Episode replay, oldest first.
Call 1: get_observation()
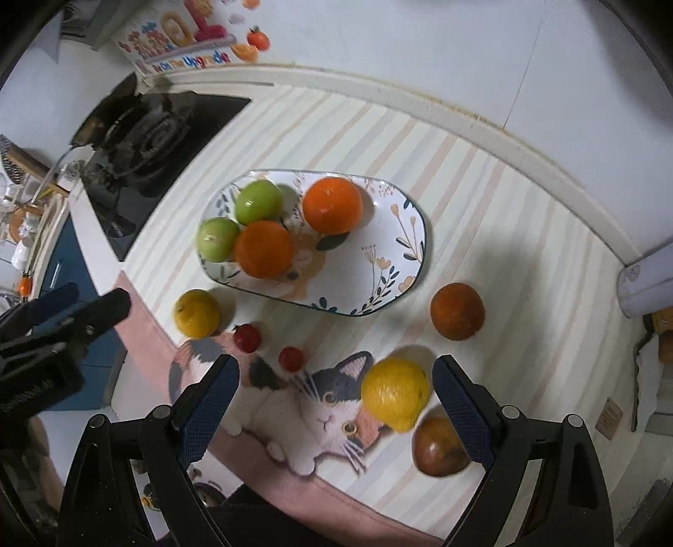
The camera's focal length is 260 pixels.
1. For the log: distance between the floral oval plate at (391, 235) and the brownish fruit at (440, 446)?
Approx. 8.7 in.
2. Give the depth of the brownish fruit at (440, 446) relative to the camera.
Approx. 7.2 in.
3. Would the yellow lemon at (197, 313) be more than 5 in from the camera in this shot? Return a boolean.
True
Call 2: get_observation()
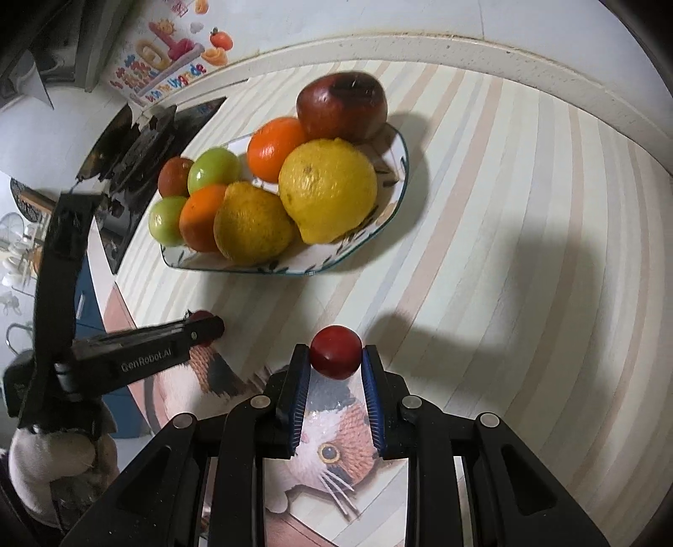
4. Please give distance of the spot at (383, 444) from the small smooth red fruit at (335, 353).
Approx. 2.2 in.
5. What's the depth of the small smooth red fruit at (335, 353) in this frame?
Approx. 4.6 in.
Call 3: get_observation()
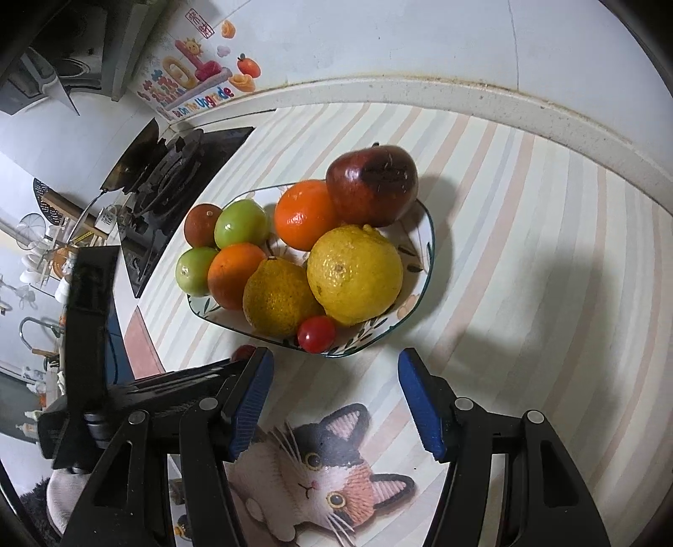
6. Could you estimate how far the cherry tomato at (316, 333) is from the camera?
Approx. 6.6 in.
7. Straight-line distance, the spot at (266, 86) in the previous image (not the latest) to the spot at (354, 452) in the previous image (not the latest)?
Approx. 19.7 in.
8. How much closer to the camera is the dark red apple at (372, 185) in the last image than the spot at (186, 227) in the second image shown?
1.7 in.
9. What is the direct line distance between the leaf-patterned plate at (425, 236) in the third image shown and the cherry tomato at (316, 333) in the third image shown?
Approx. 4.1 in.
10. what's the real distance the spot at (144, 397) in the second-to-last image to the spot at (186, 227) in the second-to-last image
Approx. 9.0 in.
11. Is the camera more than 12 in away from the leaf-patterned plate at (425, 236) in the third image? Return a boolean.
False
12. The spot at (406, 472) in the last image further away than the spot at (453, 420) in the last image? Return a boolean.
True
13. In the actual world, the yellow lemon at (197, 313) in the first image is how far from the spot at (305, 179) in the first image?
Approx. 8.0 in.
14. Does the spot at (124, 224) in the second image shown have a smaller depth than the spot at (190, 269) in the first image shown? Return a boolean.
False
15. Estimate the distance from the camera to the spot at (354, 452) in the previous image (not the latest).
Approx. 5.8 in.
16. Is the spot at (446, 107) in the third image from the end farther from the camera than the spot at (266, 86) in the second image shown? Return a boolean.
False
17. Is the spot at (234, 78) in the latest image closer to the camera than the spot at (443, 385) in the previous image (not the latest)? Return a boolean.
False
